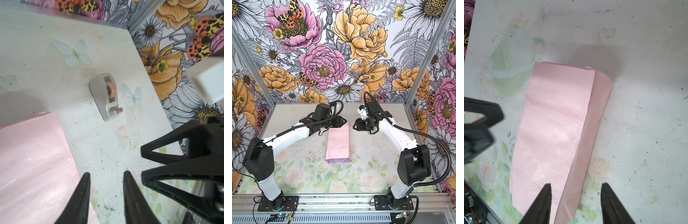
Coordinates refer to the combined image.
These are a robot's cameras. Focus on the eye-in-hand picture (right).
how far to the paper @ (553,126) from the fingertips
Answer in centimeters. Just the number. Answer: 13.0
